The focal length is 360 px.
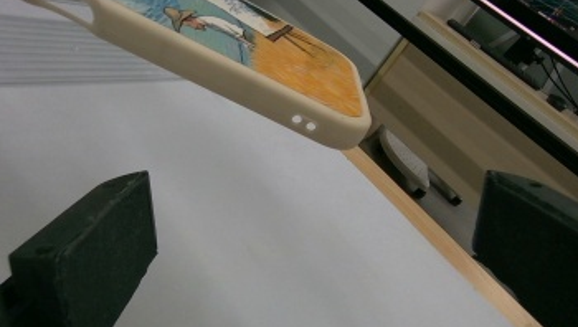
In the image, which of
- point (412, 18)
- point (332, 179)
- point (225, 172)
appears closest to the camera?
point (225, 172)

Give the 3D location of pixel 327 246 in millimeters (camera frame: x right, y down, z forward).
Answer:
(34, 73, 315)

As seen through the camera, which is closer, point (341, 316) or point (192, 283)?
point (192, 283)

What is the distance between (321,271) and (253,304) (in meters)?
0.07

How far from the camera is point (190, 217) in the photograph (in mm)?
261

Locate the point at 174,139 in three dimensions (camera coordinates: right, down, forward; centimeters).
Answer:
(-10.0, -2.1, 31.1)

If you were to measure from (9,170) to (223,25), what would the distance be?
181 mm

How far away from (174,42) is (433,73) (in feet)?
4.70

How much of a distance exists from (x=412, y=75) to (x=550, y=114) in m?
0.48

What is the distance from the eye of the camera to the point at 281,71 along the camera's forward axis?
11.4cm

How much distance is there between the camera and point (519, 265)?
0.08 m

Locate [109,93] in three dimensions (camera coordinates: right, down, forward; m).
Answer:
(-0.157, -0.061, 0.310)

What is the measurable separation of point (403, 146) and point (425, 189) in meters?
0.28

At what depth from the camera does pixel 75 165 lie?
240 millimetres

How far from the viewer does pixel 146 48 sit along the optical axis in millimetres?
102

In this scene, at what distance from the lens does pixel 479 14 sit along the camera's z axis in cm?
189.7

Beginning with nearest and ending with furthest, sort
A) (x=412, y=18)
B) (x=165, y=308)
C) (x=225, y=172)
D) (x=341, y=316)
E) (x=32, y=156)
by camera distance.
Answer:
1. (x=165, y=308)
2. (x=32, y=156)
3. (x=341, y=316)
4. (x=225, y=172)
5. (x=412, y=18)

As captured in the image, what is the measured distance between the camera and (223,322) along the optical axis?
0.22 metres

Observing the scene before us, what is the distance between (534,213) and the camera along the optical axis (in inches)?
2.95

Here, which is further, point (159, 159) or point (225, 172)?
point (225, 172)

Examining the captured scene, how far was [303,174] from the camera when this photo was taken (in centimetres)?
37.7

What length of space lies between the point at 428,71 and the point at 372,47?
0.24 meters
